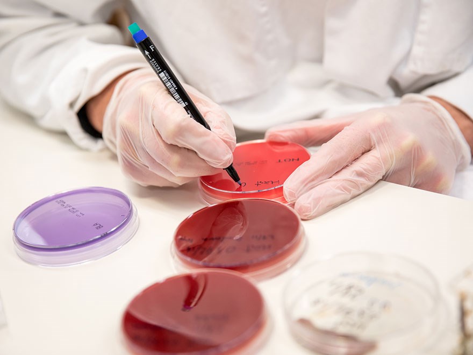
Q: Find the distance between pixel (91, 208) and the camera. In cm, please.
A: roughly 50.1 centimeters
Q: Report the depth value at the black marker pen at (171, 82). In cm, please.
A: roughly 49.3 centimeters
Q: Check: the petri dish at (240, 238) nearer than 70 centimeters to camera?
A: yep
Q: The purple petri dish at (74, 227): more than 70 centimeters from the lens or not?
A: nope
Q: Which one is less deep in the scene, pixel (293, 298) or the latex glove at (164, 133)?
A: pixel (293, 298)
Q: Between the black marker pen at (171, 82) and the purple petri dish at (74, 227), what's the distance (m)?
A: roughly 0.123 meters
